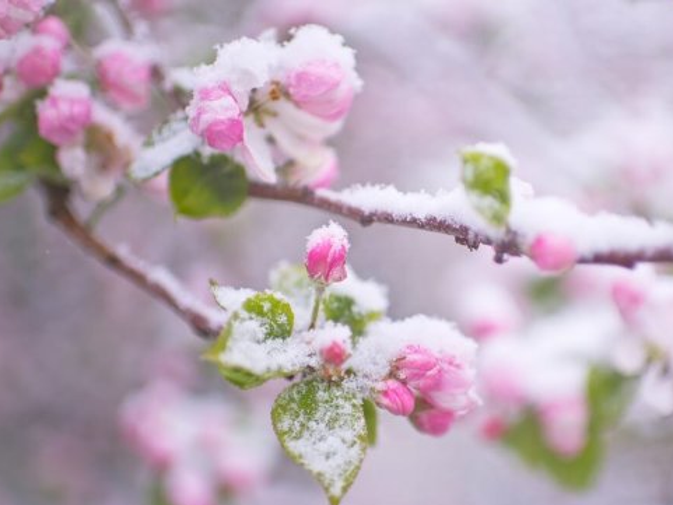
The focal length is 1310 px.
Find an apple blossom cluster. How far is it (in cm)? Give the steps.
Pixel: (340, 360)
Edges: (214, 290), (452, 421)
Size in the image = √((452 - 214)² + (421 - 290)²) = 272 px
Real size ≈ 8.0 cm
Depth = focal length · real size / size in the image = 1310 · 8.0 / 272 = 38.5 cm
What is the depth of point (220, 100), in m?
0.395
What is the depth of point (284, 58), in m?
0.415
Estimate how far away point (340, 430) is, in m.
0.371
